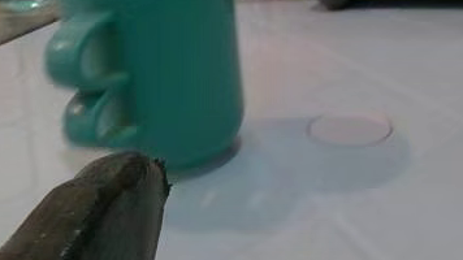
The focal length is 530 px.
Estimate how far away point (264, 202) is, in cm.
23.5
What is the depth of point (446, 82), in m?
0.341
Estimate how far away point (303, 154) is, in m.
0.272
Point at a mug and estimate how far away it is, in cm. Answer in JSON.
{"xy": [154, 65], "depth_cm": 21.1}
